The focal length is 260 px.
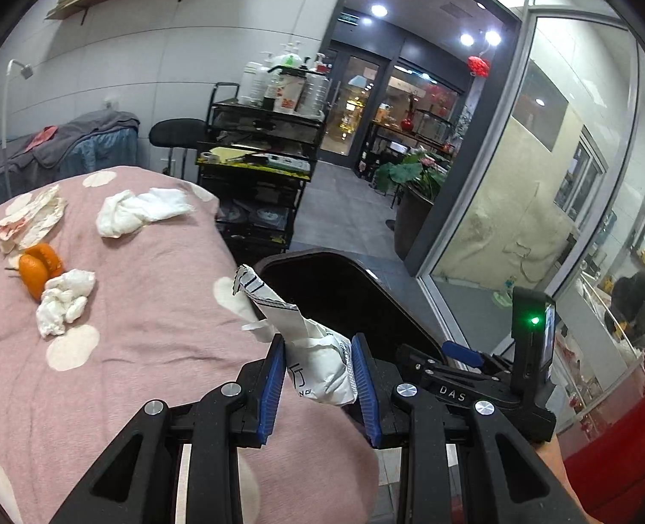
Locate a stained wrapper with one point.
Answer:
(31, 219)

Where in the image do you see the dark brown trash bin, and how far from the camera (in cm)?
(388, 304), 39.6 cm

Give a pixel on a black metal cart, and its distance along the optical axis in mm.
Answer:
[259,159], 619 mm

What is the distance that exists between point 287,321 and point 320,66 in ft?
2.62

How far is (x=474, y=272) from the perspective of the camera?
1.70 meters

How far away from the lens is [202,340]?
0.17 meters

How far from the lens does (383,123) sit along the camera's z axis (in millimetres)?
3740

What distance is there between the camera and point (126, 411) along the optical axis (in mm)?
108

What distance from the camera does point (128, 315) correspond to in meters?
0.18

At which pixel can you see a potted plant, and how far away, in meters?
(413, 189), 1.902 meters

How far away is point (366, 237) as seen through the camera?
231.9 cm

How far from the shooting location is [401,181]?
1877 millimetres

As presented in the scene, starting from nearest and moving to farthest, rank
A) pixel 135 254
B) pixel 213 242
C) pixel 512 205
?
pixel 135 254 → pixel 213 242 → pixel 512 205

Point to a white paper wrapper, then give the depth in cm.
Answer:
[315,351], 11.2 cm

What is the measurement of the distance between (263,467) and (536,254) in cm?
243.5

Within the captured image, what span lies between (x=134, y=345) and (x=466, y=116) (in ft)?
16.28

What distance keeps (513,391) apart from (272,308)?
180 mm

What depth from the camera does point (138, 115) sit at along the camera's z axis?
0.92 metres

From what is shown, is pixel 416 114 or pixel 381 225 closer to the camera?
pixel 381 225

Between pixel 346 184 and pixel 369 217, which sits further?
pixel 346 184

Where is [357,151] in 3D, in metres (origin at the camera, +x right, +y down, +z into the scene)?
(0.582, -1.874, 4.135)

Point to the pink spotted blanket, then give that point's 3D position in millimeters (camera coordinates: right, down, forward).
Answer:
[148, 321], at (-139, 46, 173)

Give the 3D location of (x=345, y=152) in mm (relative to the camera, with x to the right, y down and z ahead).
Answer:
(382, -1858, 4171)
